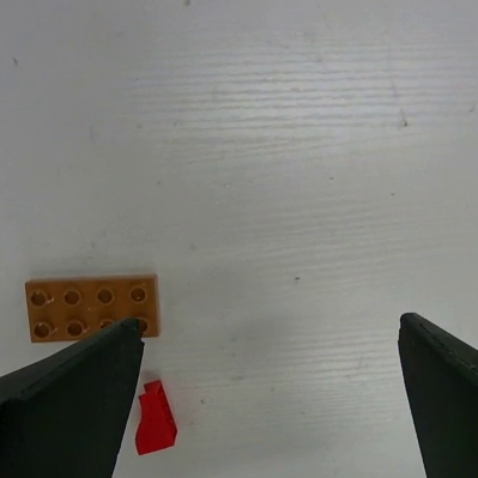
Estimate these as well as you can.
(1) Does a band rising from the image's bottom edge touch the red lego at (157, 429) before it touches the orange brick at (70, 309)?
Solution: Yes
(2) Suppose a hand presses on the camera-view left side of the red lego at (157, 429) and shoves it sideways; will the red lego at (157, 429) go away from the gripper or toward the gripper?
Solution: Toward the gripper
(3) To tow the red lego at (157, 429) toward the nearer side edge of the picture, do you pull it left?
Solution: Yes
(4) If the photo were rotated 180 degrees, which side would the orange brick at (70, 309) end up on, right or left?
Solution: Right
